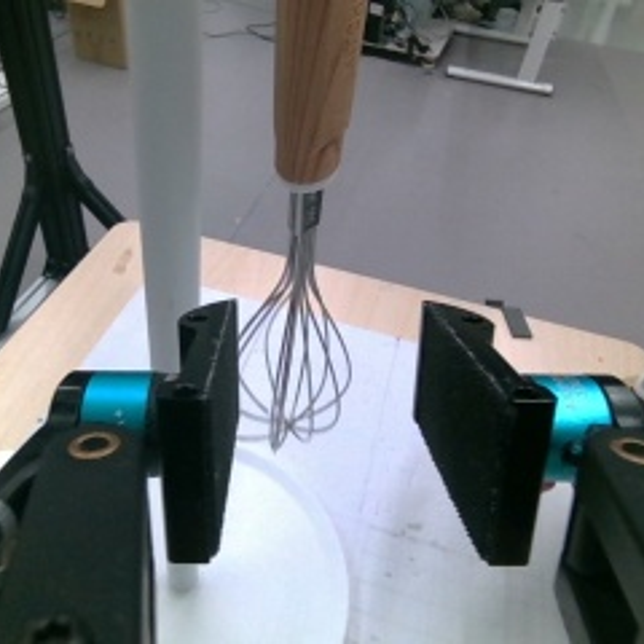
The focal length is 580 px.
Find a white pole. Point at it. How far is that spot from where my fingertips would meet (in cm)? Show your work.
Where the fingertips would meet: pixel (326, 355), depth ≈ 11.2 cm
White pole: pixel (165, 52), depth ≈ 14.4 cm
Forward = object depth - fingertip depth = 14.4 - 11.2 = 3.2 cm
Right of the fingertips ≈ -3.7 cm
Down from the fingertips ≈ -7.3 cm
Total distance = √(forward² + right² + down²) = √(3.2² + (-3.7)² + (-7.3)²) = 8.8 cm
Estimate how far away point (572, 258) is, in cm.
178.0
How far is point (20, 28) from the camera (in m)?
1.04
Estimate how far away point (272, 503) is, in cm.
39.9
